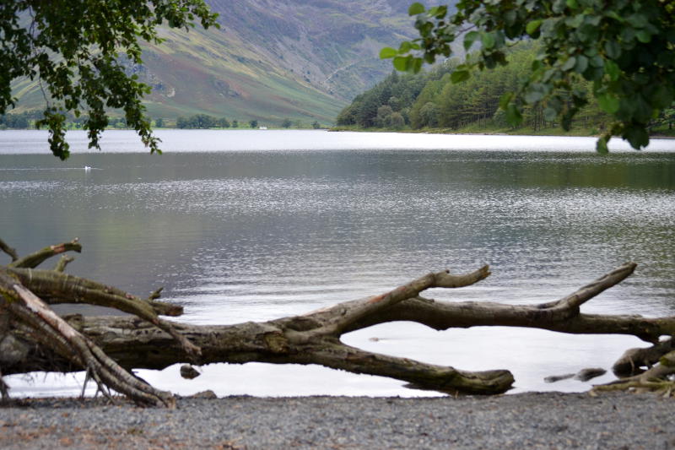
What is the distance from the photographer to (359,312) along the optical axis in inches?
549

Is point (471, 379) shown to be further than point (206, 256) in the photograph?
No

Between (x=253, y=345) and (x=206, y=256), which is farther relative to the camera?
(x=206, y=256)

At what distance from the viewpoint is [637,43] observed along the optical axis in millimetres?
6004

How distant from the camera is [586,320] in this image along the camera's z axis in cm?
1573

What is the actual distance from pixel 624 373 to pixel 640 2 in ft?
41.0

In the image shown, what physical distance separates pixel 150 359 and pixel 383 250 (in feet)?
70.9

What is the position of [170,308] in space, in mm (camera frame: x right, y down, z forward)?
(-2928, 1460, 13133)

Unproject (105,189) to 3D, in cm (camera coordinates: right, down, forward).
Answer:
(-2100, -320, 6788)

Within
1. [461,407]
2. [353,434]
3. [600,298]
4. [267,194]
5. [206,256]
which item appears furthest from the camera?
[267,194]

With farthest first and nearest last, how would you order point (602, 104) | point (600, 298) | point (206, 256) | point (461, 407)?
point (206, 256) > point (600, 298) > point (461, 407) > point (602, 104)

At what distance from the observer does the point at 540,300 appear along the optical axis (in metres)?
23.9

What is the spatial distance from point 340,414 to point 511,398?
12.3ft

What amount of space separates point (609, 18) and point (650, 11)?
1.17 feet

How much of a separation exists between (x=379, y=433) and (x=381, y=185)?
60.8 metres

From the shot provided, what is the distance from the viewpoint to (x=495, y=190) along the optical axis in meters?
62.9

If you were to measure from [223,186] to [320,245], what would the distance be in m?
36.9

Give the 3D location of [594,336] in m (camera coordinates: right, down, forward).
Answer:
(6.66, 2.89, 19.47)

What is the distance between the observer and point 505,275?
2780cm

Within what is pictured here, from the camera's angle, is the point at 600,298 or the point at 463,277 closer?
the point at 463,277

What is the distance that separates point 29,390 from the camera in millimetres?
14875

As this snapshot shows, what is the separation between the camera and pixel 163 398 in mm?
11609

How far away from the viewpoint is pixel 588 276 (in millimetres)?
27641
